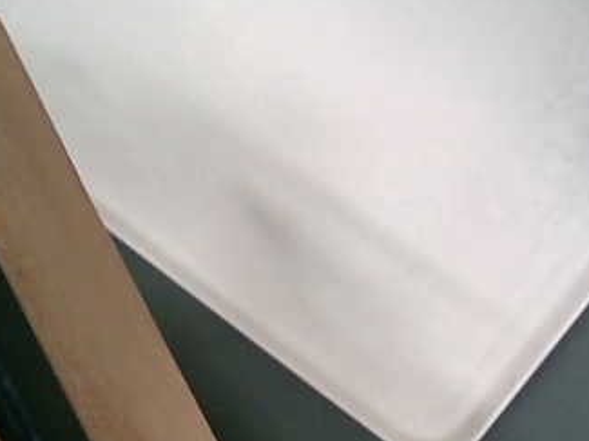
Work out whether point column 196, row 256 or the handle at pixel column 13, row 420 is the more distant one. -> Point column 196, row 256.
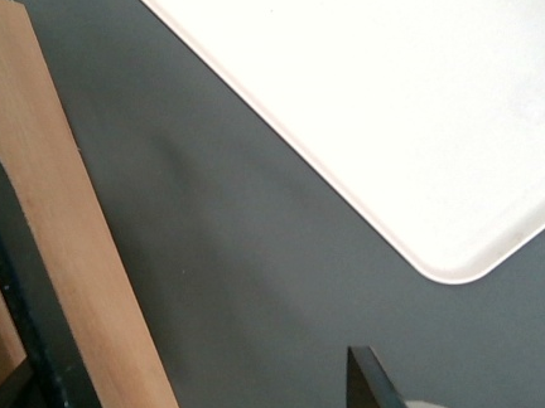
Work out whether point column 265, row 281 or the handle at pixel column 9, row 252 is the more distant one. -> Point column 265, row 281.
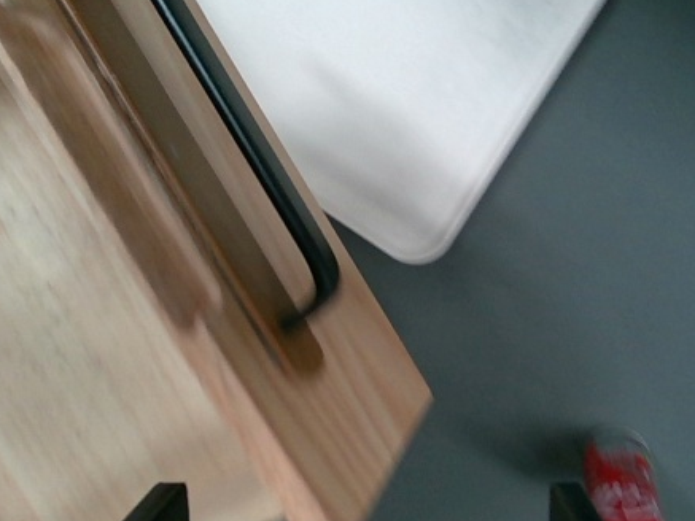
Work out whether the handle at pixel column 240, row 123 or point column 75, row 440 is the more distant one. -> Point column 75, row 440.
